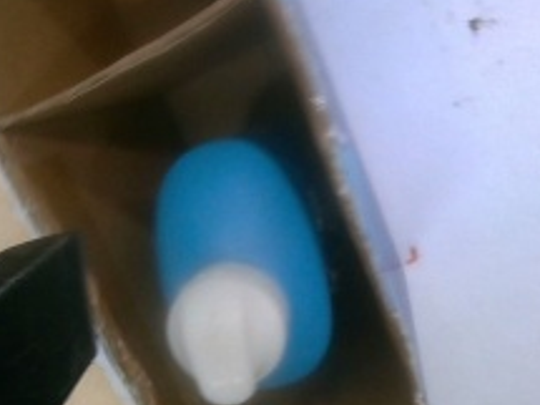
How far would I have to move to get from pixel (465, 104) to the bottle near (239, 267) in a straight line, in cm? I'd say 21cm.
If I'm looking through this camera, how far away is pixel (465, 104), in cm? Maybe 30cm.
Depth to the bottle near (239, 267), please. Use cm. Somewhere near 15cm.
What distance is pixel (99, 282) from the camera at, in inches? It's roughly 8in from the lens.
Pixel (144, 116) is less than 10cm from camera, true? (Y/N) N.
